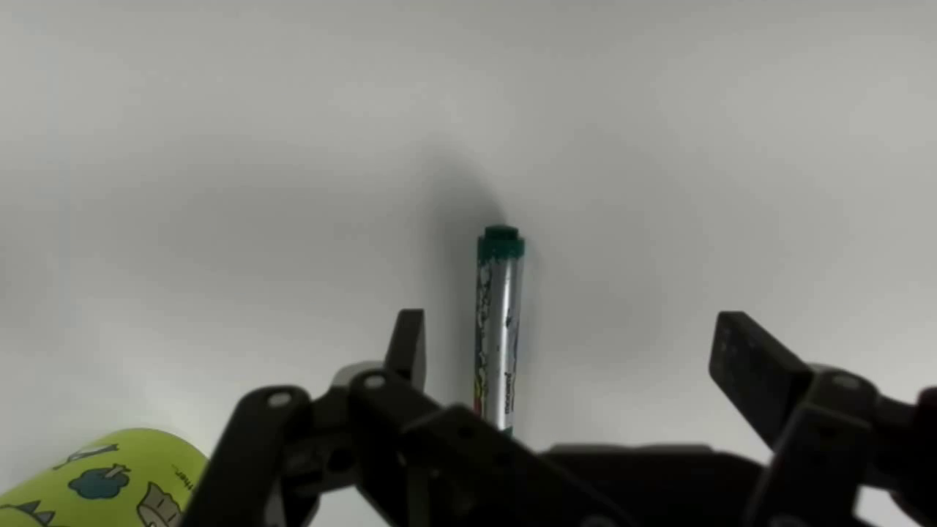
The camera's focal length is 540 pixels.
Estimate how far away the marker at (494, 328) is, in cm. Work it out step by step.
Actual size ≈ 1.8 cm
Opposite edges: (475, 327), (518, 330)
Size in the image = √((518 − 475)² + (330 − 327)²) = 43 px
Distance from the camera = focal length × actual size / size in the image = 540 × 1.8 / 43 = 22.6 cm
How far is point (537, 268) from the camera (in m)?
0.236
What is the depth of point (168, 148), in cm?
23.9
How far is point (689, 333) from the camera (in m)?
0.236
